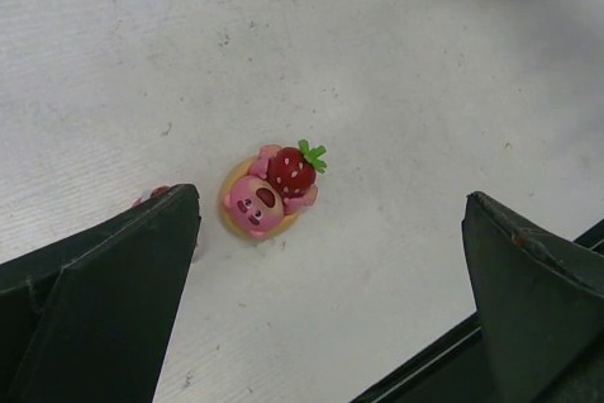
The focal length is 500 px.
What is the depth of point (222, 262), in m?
0.32
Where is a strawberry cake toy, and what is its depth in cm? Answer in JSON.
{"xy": [265, 193], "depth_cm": 30.4}
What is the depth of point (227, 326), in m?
0.31
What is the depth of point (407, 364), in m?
0.36
